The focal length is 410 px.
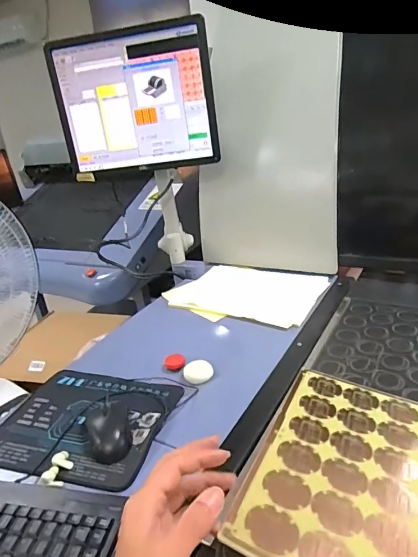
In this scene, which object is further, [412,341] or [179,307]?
[179,307]

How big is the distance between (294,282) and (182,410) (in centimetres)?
51.9

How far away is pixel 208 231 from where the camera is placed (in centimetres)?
111.6

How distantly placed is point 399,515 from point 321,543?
0.088m

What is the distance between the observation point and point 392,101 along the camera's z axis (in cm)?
91.9

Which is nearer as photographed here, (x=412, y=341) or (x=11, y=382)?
(x=412, y=341)

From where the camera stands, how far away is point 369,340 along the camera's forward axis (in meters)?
0.730

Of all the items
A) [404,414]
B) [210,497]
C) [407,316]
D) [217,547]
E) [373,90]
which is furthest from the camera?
[373,90]

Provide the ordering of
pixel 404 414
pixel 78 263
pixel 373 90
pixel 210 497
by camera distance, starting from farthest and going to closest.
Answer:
1. pixel 78 263
2. pixel 373 90
3. pixel 404 414
4. pixel 210 497

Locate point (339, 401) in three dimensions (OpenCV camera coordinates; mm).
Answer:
(167, 158, 524)

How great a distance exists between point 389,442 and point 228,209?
2.331ft

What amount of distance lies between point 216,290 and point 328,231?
0.990ft

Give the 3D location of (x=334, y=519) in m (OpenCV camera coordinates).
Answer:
(0.111, 0.214, 0.364)

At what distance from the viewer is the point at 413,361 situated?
66.2 cm

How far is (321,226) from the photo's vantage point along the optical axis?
978mm

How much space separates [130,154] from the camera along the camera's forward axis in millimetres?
1001

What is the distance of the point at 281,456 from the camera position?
1.392 ft

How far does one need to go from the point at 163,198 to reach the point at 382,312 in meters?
0.604

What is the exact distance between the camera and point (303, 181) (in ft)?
3.198

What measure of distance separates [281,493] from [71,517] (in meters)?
0.234

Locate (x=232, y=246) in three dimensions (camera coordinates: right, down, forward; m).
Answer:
(0.064, -0.087, 1.096)

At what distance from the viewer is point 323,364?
0.675 meters

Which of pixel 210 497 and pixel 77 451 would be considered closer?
pixel 210 497
